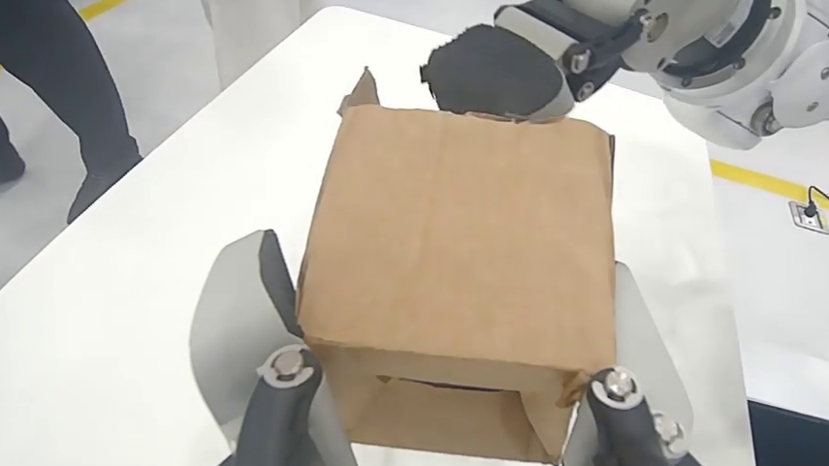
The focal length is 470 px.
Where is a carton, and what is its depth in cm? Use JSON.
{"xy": [460, 236], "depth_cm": 11.1}
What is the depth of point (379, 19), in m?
0.705
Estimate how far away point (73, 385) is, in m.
0.304
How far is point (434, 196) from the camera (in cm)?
11.7
